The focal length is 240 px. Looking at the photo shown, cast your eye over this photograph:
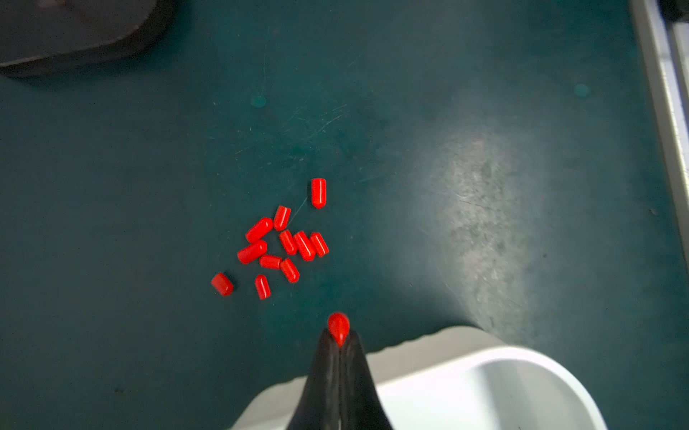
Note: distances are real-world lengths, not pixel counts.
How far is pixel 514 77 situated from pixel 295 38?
0.197 metres

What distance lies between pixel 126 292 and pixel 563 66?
16.59 inches

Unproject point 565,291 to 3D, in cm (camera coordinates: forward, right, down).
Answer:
(19.6, 18.3, 6.2)

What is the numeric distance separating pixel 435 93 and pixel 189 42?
0.230 m

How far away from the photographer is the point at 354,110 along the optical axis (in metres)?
0.213

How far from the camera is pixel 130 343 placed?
0.205 m

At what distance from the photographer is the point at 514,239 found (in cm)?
20.1

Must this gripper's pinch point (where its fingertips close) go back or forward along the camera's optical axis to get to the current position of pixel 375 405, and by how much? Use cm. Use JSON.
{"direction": "back", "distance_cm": 3.5}

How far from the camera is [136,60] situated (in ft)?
0.735

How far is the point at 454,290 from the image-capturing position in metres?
0.199

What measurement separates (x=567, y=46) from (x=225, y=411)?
1.353ft

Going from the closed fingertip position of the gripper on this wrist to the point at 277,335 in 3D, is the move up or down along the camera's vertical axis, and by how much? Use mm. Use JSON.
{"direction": "down", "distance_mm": 48}

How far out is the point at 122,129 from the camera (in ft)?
0.721

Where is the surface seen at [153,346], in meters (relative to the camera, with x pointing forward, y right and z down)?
(0.204, -0.159, 0.108)

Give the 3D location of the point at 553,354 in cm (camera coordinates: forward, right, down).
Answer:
(19.3, 17.1, 10.9)

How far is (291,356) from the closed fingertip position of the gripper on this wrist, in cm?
12.9

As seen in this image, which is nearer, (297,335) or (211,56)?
(297,335)

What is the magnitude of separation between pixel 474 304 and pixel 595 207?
12.7 centimetres

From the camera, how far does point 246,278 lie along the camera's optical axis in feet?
0.675

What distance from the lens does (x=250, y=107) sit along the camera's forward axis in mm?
217

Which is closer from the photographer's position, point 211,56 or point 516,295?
point 516,295

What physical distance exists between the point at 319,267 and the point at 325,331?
114 mm

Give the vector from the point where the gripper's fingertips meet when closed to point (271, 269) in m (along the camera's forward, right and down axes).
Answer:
(0.110, -0.060, -0.003)

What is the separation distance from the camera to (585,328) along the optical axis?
193 millimetres
